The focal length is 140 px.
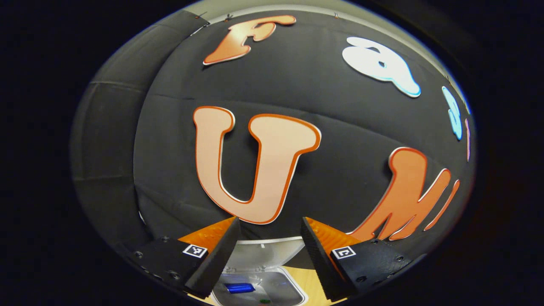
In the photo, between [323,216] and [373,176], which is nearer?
[373,176]

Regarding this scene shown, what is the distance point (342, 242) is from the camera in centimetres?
7.5

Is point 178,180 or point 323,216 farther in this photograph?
point 178,180

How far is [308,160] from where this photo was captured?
22.7cm

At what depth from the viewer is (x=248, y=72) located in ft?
0.842

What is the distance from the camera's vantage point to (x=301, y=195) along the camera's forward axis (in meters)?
0.237

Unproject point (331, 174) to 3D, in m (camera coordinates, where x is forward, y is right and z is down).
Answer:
(0.217, 0.104, 0.036)

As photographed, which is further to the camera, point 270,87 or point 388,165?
point 270,87

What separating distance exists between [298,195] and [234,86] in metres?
0.299

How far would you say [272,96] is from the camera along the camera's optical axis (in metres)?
0.241

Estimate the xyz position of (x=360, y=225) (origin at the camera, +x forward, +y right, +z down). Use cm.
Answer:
(20.4, 18.5, 16.5)

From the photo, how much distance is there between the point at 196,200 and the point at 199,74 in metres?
0.440

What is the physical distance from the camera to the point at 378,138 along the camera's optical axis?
187mm

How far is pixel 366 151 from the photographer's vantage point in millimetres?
196

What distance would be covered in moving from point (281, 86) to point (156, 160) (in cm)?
47.4

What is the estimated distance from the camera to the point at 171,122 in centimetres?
34.2

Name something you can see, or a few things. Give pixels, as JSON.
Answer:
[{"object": "garbage bin", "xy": [293, 289]}, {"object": "blue pop can", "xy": [238, 288]}, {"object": "wooden desktop", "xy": [315, 282]}]
